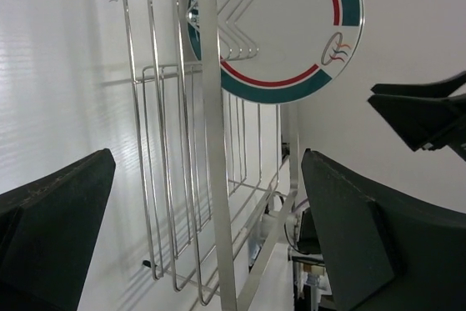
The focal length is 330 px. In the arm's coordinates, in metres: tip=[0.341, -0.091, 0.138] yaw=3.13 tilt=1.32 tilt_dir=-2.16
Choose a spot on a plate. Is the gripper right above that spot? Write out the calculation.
Plate: at (303, 17)
Going straight down, the gripper lands at: (13, 153)
Offset right in the image ≈ 0.247 m
Offset up in the image ≈ 0.151 m
Image right, in the arm's axes = (cos(yaw), sin(yaw)) = (cos(3.13), sin(3.13)) = (-1.000, 0.012)
Image up, in the arm's axes = (-sin(yaw), cos(yaw)) = (-0.012, -1.000)
Move = offset right × image right + offset up × image up = 0.247 × (-1.000, 0.012) + 0.151 × (-0.012, -1.000) = (-0.249, -0.148) m
New position = tip + move = (0.341, -0.091) + (-0.249, -0.148) = (0.092, -0.239) m
Distance to move = √((-0.249)² + (-0.148)²) = 0.290 m
Lined up (within 0.02 m)? 0.290 ≥ 0.02, so no
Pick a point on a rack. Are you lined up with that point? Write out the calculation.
Rack: at (179, 132)
Going straight down, the gripper lands at: (13, 153)
Offset right in the image ≈ 0.208 m
Offset up in the image ≈ 0.017 m
Image right, in the arm's axes = (cos(yaw), sin(yaw)) = (cos(3.13), sin(3.13)) = (-1.000, 0.012)
Image up, in the arm's axes = (-sin(yaw), cos(yaw)) = (-0.012, -1.000)
Move = offset right × image right + offset up × image up = 0.208 × (-1.000, 0.012) + 0.017 × (-0.012, -1.000) = (-0.208, -0.015) m
New position = tip + move = (0.341, -0.091) + (-0.208, -0.015) = (0.133, -0.106) m
Distance to move = √((-0.208)² + (-0.015)²) = 0.209 m
Lined up (within 0.02 m)? 0.209 ≥ 0.02, so no
